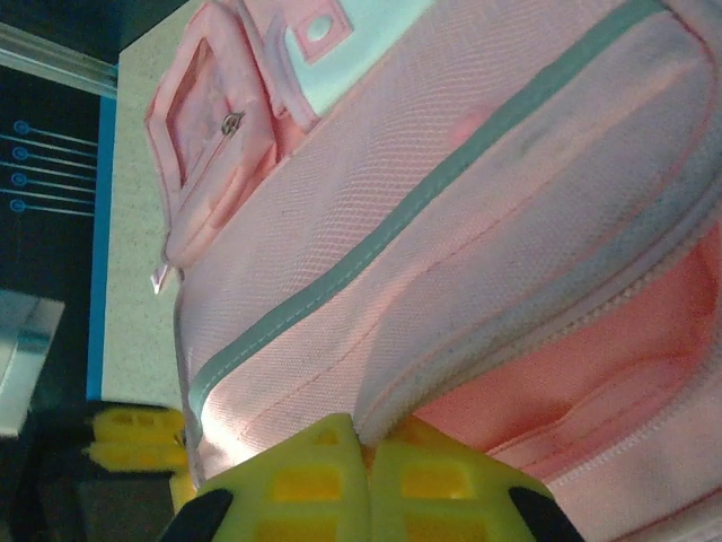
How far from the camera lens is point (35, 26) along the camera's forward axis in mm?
579

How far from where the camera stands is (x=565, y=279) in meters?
0.08

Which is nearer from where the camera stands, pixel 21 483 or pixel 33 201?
pixel 21 483

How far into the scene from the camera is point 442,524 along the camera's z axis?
5.8 cm

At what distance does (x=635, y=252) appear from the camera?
7.3 cm

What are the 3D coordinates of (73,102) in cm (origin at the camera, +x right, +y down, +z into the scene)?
(-43.9, -26.3, 66.4)

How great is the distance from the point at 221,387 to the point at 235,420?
0.038 feet

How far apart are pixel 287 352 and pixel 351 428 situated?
0.05 metres

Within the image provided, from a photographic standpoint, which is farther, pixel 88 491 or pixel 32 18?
pixel 32 18

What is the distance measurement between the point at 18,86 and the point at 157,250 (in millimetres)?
347

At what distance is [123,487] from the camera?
172 millimetres

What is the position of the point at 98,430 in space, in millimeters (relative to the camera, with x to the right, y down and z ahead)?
(-120, 70, 199)

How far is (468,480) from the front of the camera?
67 mm

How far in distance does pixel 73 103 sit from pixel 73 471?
68.2 cm

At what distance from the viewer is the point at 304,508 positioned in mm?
58

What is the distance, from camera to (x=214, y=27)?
9.78 inches

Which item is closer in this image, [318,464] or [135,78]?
[318,464]

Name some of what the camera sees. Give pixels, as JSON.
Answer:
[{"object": "bag", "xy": [451, 226]}]
